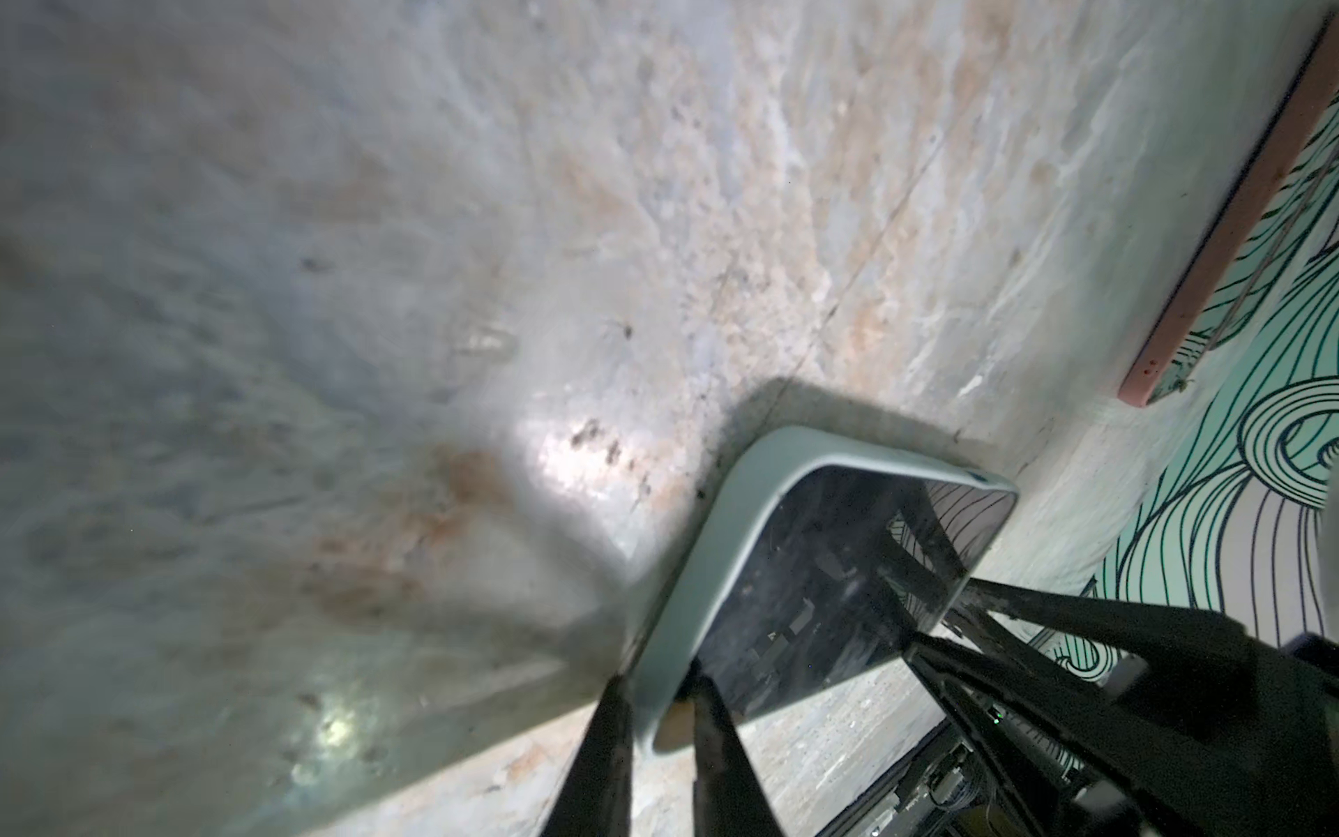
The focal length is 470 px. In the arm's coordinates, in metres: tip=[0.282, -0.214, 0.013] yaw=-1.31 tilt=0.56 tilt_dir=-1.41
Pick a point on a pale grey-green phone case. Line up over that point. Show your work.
Pale grey-green phone case: pixel (713, 572)
Spot straight below the gripper: (655, 702)
Error right in the image ≈ 0.012 m
Error up in the image ≈ 0.028 m
Image right, in the arm's axes = (cos(yaw), sin(yaw)) = (cos(-1.31), sin(-1.31)) = (0.258, -0.966)
Image up, in the arm's axes = (-sin(yaw), cos(yaw)) = (0.966, 0.258)
Move = error right × image right + error up × image up = 0.012 × (0.258, -0.966) + 0.028 × (0.966, 0.258) = (0.030, -0.004) m
New position = tip + move = (0.282, -0.214) + (0.030, -0.004) = (0.312, -0.218) m
Distance to move = √(0.030² + (-0.004)²) = 0.030 m
Lined up before the move (within 0.02 m)? 0.030 ≥ 0.02, so no
